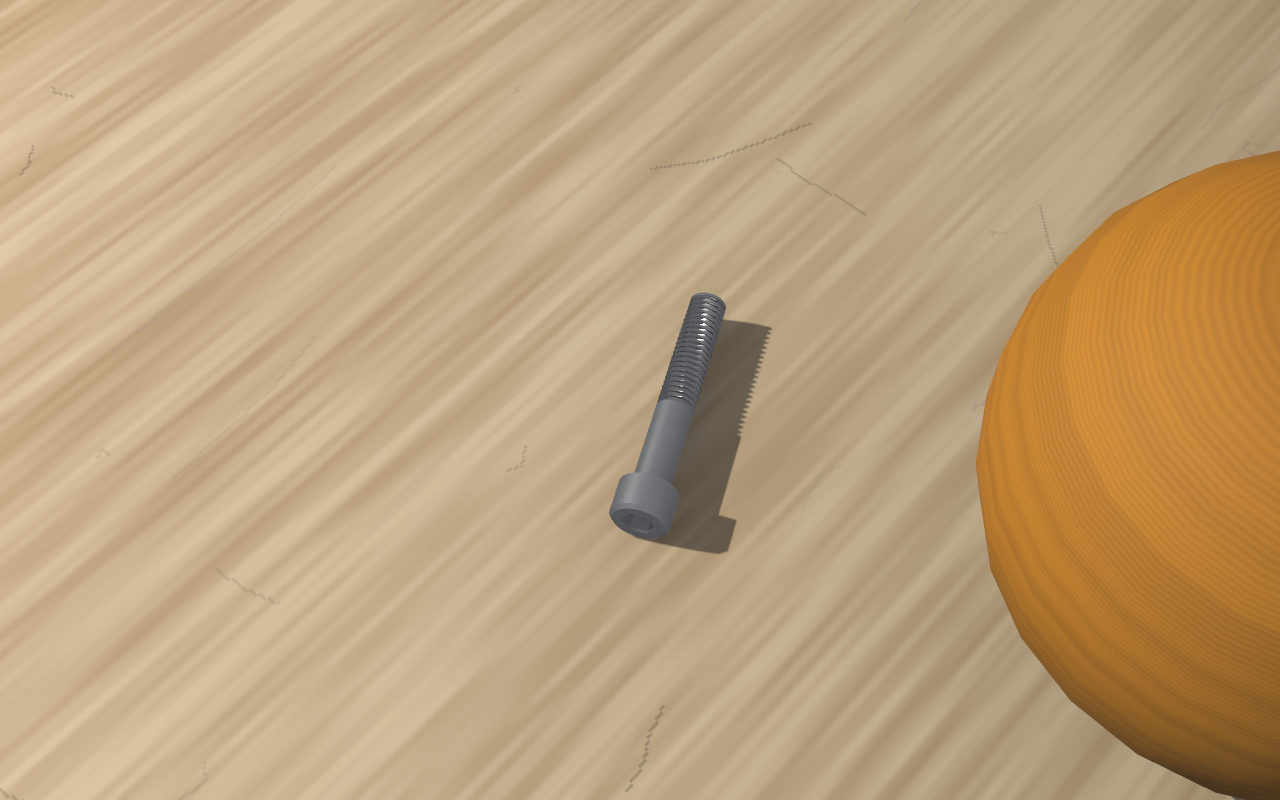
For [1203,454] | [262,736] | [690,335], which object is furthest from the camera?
[690,335]

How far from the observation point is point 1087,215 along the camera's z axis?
0.30 meters

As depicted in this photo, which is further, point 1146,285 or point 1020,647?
point 1020,647

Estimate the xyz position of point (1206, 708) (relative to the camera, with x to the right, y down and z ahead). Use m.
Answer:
(0.064, 0.035, 0.200)

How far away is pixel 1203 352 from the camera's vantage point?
19.5 cm

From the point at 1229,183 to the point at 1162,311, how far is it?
0.02m

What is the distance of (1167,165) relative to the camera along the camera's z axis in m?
0.30

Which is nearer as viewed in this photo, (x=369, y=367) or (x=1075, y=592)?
(x=1075, y=592)

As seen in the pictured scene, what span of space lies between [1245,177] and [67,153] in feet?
0.63

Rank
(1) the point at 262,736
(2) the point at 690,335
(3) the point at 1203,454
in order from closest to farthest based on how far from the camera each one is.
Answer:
1. (3) the point at 1203,454
2. (1) the point at 262,736
3. (2) the point at 690,335

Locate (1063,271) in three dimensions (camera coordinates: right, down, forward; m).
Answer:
(0.053, -0.016, 0.222)

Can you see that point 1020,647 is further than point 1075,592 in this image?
Yes

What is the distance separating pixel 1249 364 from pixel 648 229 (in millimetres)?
122

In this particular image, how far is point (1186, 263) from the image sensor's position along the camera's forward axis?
203mm

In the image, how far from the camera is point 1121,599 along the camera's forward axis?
200mm

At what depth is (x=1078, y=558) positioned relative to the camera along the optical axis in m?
0.20

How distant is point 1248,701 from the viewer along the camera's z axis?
0.20m

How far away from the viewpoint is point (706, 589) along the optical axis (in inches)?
10.11

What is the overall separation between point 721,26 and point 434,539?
0.12 metres

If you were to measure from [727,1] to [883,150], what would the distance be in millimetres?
44

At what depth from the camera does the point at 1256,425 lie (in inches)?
7.48

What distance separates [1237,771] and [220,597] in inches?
5.51

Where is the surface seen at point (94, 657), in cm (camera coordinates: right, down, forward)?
(-7.7, 3.6, 24.8)
